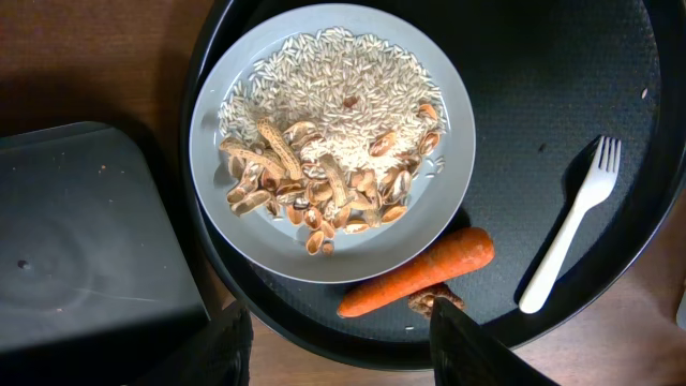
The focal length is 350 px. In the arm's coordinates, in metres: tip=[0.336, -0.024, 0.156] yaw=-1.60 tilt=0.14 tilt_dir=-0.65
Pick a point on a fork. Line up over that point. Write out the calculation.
Fork: at (601, 177)
Going straight down, the gripper lands at: (324, 170)
Offset right in the image ~ 0.211 m
Offset up in the image ~ -0.011 m
Image right, in the arm's axes = (cos(yaw), sin(yaw)) = (cos(-1.60), sin(-1.60)) = (-0.029, -1.000)
Image up, in the arm's axes = (-sin(yaw), cos(yaw)) = (1.000, -0.029)
Move = offset right * image right + offset up * image up = 0.211 * (-0.029, -1.000) + (-0.011) * (1.000, -0.029) = (-0.017, -0.211) m
Goal = tip + move = (0.336, -0.024) + (-0.017, -0.211) = (0.319, -0.235) m
Length of the move = sqrt((-0.017)**2 + (-0.211)**2) = 0.212 m
Lined up before the move (within 0.02 m)? 0.212 >= 0.02, so no
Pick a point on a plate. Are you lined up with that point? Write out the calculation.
Plate: at (268, 240)
Going straight down, the gripper lands at: (324, 170)
Offset right in the image ~ -0.041 m
Offset up in the image ~ -0.056 m
Image right, in the arm's axes = (cos(yaw), sin(yaw)) = (cos(-1.60), sin(-1.60)) = (-0.029, -1.000)
Image up, in the arm's axes = (-sin(yaw), cos(yaw)) = (1.000, -0.029)
Move = offset right * image right + offset up * image up = -0.041 * (-0.029, -1.000) + (-0.056) * (1.000, -0.029) = (-0.055, 0.043) m
Goal = tip + move = (0.336, -0.024) + (-0.055, 0.043) = (0.281, 0.019) m
Length of the move = sqrt((-0.055)**2 + 0.043**2) = 0.070 m
Lined up (within 0.02 m)? 0.070 >= 0.02, so no
